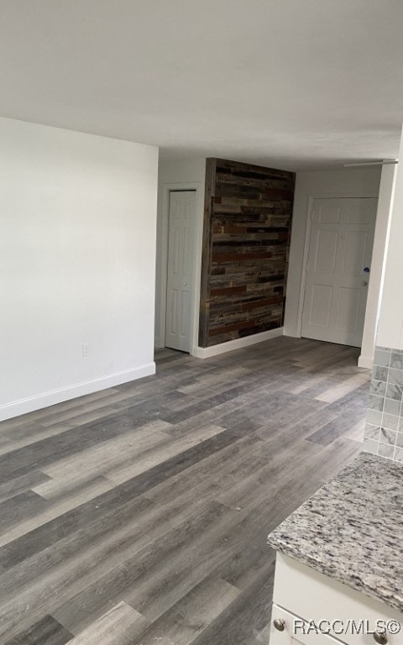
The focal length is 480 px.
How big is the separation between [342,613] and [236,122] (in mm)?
3022

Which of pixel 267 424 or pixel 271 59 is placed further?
pixel 267 424

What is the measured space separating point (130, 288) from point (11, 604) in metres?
3.11

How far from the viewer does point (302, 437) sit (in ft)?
12.3

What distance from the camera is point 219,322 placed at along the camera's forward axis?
5898 millimetres

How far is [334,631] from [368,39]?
1.93 metres

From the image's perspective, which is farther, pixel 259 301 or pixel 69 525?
pixel 259 301

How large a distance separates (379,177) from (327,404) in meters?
3.24

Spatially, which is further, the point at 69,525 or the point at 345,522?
the point at 69,525

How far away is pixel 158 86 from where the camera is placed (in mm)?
2506

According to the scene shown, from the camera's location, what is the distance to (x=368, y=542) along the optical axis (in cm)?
122

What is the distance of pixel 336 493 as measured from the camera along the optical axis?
143 centimetres

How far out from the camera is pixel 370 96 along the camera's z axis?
100 inches

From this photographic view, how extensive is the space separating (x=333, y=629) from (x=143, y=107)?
9.32 feet

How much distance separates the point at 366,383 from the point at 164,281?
8.88ft

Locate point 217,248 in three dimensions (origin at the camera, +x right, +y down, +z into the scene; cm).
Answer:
(19, -88, 565)

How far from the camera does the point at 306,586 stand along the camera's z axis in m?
1.19

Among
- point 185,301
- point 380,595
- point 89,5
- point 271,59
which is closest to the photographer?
point 380,595

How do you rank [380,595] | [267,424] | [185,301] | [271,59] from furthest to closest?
[185,301]
[267,424]
[271,59]
[380,595]

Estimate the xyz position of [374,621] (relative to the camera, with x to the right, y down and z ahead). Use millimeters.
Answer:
(401, 693, 1107)

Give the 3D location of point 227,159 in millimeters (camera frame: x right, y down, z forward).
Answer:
(301, -1856, 5422)

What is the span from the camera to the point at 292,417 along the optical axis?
412 cm

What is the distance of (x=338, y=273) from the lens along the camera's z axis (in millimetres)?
6629
